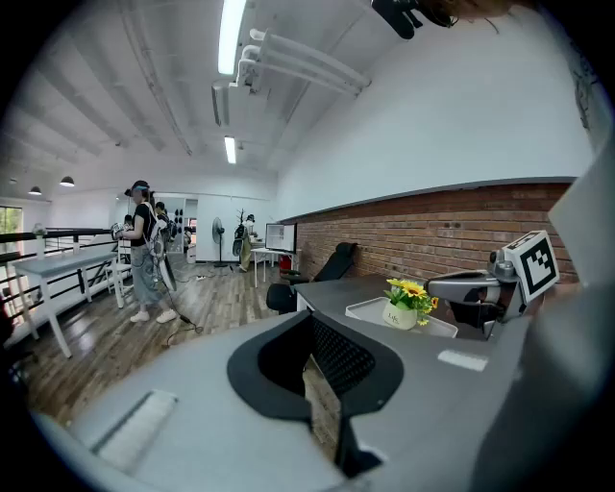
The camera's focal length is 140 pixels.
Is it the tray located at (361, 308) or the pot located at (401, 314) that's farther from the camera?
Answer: The tray is the more distant one.
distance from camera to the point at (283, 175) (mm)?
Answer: Looks like 3631 millimetres.
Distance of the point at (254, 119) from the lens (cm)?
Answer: That's 204.6 centimetres.
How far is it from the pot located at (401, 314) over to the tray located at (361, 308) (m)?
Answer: Somewhere around 0.194 metres.
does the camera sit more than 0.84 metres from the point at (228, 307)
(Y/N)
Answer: Y
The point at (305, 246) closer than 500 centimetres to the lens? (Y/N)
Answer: Y
